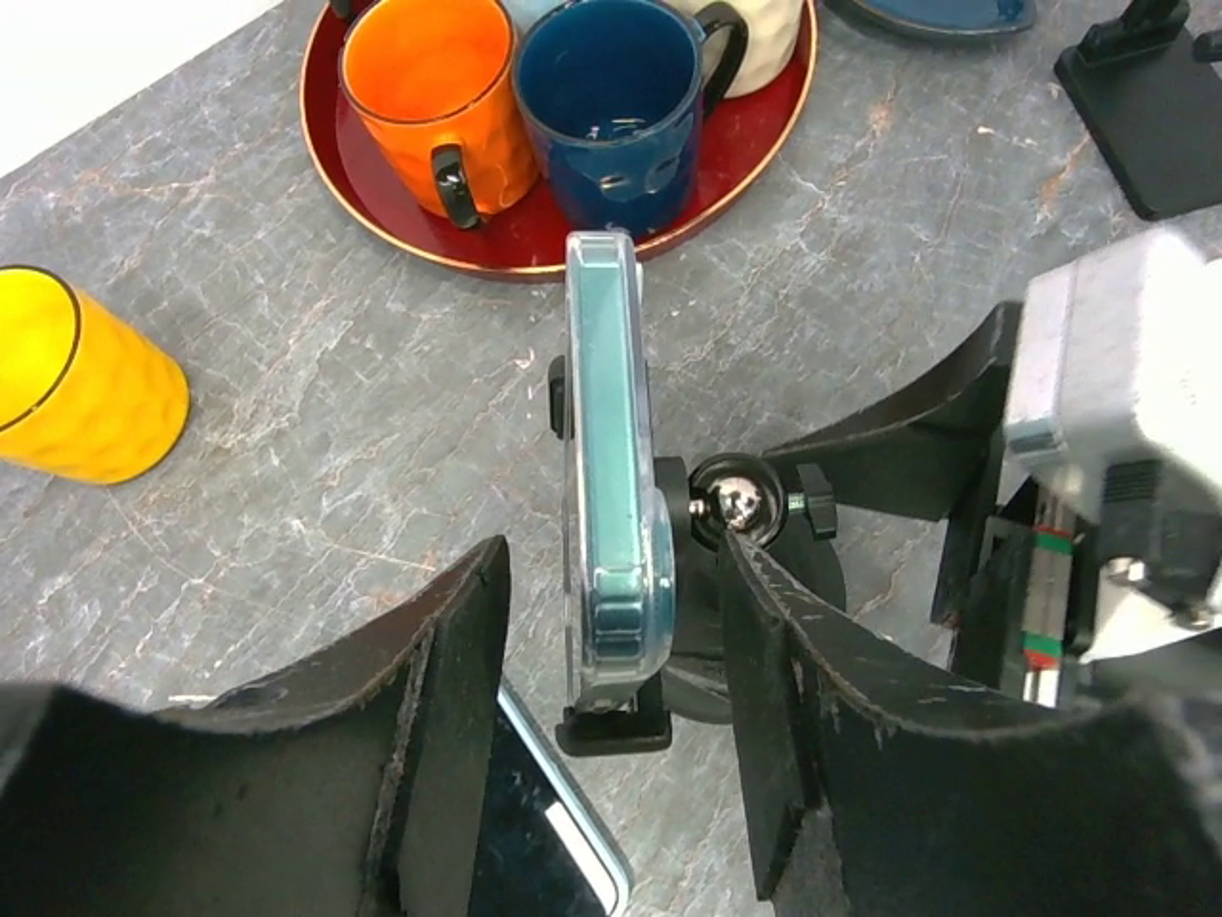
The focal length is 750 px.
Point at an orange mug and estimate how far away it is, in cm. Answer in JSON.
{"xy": [426, 62], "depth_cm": 39.8}
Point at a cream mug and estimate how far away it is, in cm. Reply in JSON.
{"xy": [766, 62], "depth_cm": 40.5}
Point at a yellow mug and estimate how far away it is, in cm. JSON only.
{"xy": [96, 402], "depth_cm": 34.6}
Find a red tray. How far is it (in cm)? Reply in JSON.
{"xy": [520, 243], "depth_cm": 41.6}
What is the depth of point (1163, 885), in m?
0.033
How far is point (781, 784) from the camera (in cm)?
9.2
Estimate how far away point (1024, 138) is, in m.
0.407
